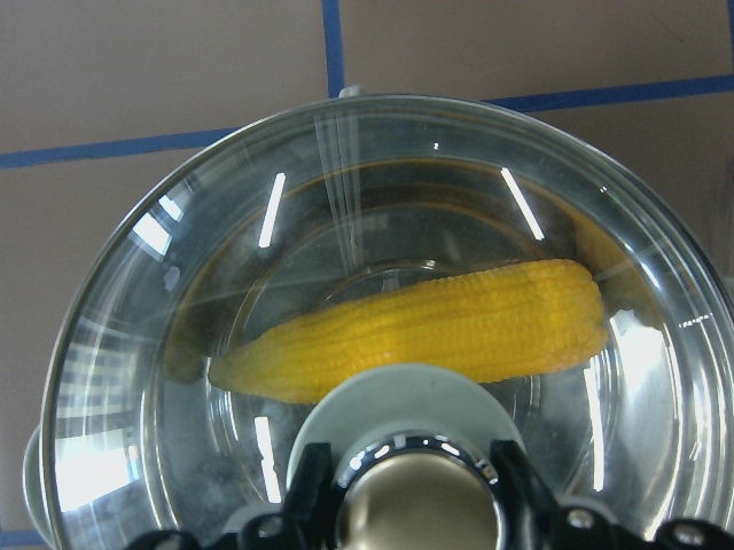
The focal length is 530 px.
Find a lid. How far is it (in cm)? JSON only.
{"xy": [329, 203], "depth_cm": 24.0}
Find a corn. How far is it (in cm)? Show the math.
Pixel: (521, 320)
Endpoints: (209, 373), (601, 306)
Apparent size = √((601 - 209)² + (373 - 306)²) = 398 px
Actual size ≈ 17.7 cm
Distance = focal length · actual size / apparent size = 530 · 17.7 / 398 = 23.6 cm
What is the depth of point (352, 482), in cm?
13.3
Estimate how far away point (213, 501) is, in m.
0.242
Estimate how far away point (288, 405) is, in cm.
25.0
